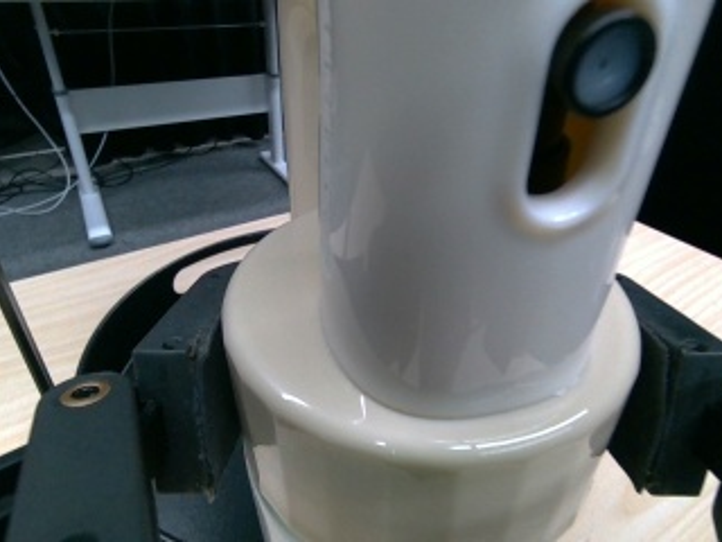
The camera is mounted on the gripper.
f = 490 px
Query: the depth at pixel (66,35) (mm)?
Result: 1619 millimeters
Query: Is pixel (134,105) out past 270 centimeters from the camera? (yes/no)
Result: no
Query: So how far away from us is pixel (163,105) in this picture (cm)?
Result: 182.7 centimeters
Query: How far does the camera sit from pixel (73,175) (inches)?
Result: 76.6 inches
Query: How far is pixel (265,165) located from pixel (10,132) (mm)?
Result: 969 millimeters
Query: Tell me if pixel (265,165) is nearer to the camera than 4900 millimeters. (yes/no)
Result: yes
